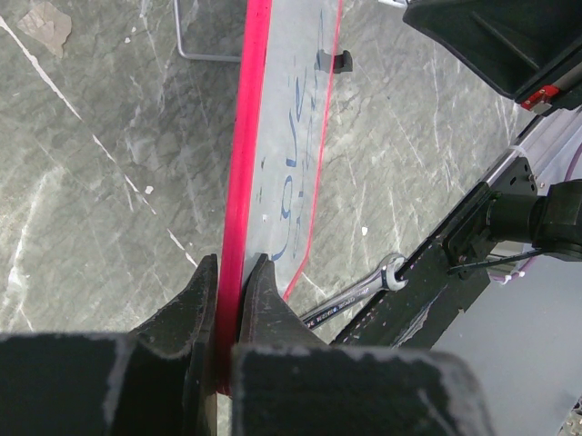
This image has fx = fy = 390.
Q: what is distance of the point at [301, 300] to the camera
A: 417 mm
Q: I'd like to know which is nearer the camera: the point at [83, 237] or the point at [566, 25].
A: the point at [566, 25]
Q: Estimate, in the real 3D scene, the distance from the point at [566, 25] to the point at [301, 300].
A: 306 mm
Q: Depth estimate for the point at [514, 388], please.
A: 646 mm
Q: What's the range from the camera to the point at [366, 116]?
A: 442 mm
Q: Which lies at the greater depth: the point at [124, 176] or the point at [337, 322]?
A: the point at [337, 322]
Q: How distant is the point at [83, 237] from the point at [366, 116]?
A: 313 mm
